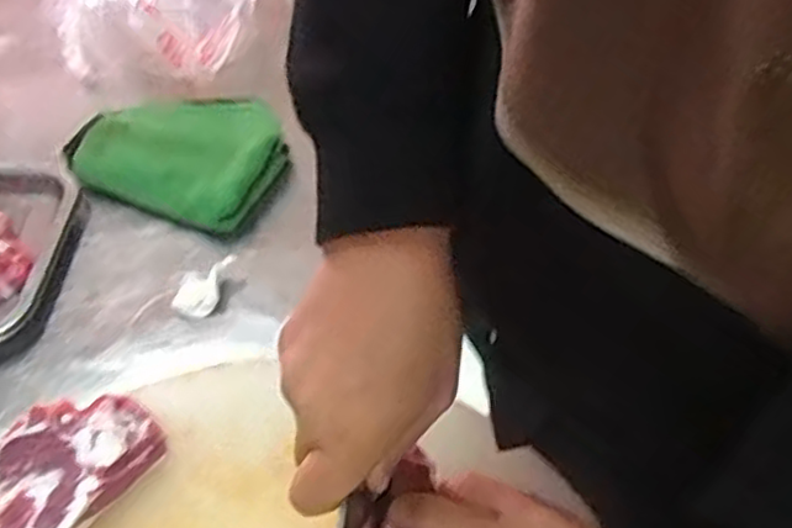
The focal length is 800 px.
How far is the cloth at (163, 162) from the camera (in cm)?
75.6
